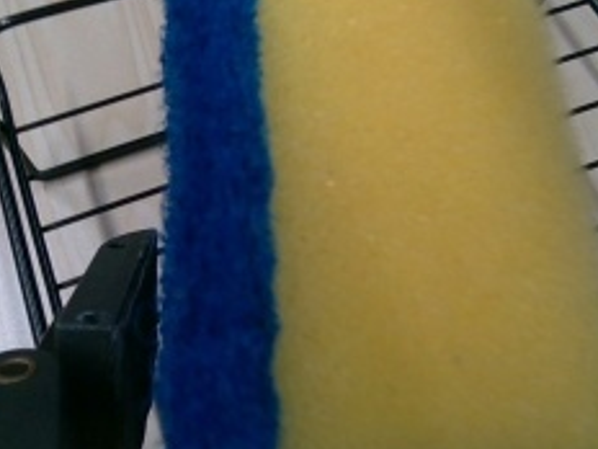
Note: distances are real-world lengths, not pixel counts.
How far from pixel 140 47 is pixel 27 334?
11.9 centimetres

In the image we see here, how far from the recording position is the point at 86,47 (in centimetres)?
21.7

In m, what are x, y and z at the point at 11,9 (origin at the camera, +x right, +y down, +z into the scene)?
(-0.121, -0.091, 0.220)

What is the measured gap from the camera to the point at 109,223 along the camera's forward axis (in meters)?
0.191

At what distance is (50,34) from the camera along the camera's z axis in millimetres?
217

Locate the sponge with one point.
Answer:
(387,181)

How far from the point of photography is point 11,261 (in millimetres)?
182

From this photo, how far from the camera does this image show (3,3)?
0.726 feet

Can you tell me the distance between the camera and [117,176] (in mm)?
197

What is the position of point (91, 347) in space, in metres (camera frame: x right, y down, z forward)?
(-0.030, 0.018, 0.078)

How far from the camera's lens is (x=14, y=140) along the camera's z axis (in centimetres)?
16.2

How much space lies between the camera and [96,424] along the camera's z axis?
0.261ft
